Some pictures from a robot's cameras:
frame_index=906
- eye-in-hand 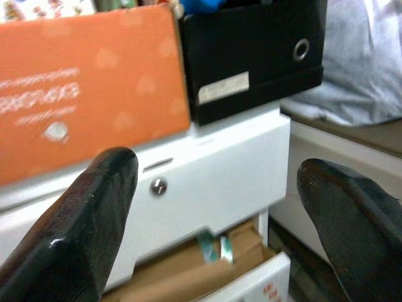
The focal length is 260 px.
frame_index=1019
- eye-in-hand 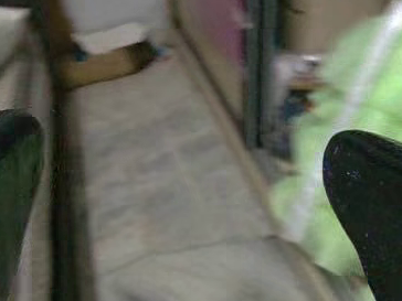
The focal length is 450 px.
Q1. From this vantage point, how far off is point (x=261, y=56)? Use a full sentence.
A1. Judging by eye, point (x=261, y=56) is 96.0 cm from the camera.

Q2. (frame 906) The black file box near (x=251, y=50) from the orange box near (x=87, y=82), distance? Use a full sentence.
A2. The real-world distance between the black file box near (x=251, y=50) and the orange box near (x=87, y=82) is approximately 18.2 cm.

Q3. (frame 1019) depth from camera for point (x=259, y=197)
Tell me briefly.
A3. The camera is separated from point (x=259, y=197) by 109.5 cm.

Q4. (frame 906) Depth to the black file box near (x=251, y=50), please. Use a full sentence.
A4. The photo places the black file box near (x=251, y=50) at a depth of 29.4 cm.

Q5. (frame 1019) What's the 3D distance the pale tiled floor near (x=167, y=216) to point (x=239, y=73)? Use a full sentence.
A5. In the real scene, the pale tiled floor near (x=167, y=216) and point (x=239, y=73) are separated by 38.5 cm, point to point.

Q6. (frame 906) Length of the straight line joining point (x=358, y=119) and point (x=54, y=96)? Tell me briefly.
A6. The distance from point (x=358, y=119) to point (x=54, y=96) is 41.2 cm.

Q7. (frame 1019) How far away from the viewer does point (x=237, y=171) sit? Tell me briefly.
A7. The camera depth at point (x=237, y=171) is 120.1 cm.

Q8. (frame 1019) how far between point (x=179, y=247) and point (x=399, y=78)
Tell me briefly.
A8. Straight-line distance, point (x=179, y=247) to point (x=399, y=78): 60.6 cm.

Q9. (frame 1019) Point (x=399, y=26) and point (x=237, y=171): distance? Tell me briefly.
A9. Point (x=399, y=26) and point (x=237, y=171) sit about 64.8 cm from each other.

